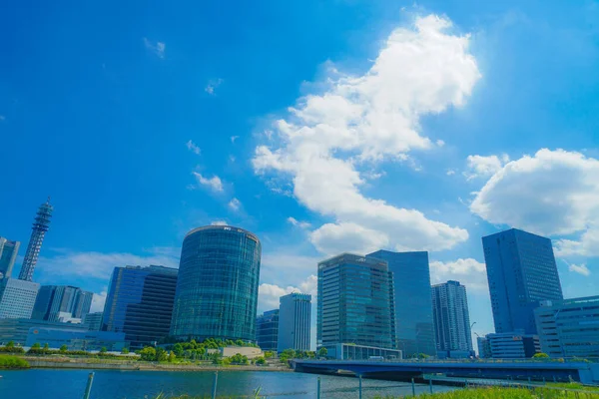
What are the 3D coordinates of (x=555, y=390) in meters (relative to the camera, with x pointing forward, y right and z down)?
(25.28, 18.01, 13.45)

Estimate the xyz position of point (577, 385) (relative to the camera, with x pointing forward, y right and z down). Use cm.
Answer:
(4144, 3205, 2146)

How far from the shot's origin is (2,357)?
77938 millimetres

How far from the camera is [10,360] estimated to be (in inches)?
3098

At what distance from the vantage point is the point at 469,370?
7588 cm

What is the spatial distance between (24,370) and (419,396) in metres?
91.1

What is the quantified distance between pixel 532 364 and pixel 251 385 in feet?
175

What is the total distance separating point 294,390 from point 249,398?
51.7 m

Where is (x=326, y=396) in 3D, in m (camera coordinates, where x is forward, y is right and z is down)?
(55.88, 4.27, 30.65)

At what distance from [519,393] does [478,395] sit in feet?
9.76

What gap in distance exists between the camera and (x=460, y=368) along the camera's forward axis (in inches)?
3017

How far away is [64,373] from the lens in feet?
257

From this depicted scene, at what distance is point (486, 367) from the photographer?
73188mm

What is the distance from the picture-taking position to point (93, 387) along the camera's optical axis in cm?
5769

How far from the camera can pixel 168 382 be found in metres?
70.2

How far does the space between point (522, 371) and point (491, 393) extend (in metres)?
61.3

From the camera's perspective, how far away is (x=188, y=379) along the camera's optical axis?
260 feet
